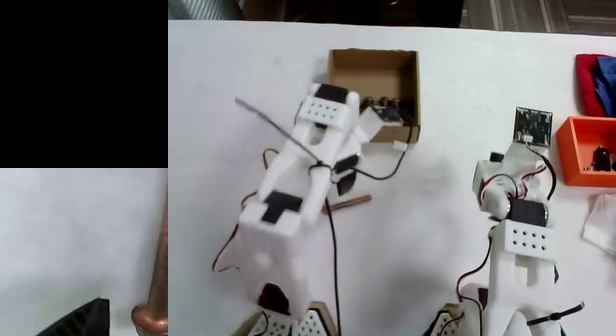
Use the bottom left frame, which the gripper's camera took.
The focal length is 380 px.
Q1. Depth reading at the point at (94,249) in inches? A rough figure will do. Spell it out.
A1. six inches

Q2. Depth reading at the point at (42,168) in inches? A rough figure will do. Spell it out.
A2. five inches

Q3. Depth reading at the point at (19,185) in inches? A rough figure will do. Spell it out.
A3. five inches

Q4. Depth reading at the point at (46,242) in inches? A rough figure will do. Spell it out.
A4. six inches

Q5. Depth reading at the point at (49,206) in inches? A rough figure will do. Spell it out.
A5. five inches

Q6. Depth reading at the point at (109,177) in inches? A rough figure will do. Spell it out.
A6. five inches

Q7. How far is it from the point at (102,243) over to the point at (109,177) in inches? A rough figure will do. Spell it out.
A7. one inch

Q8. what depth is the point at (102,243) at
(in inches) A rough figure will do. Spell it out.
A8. six inches

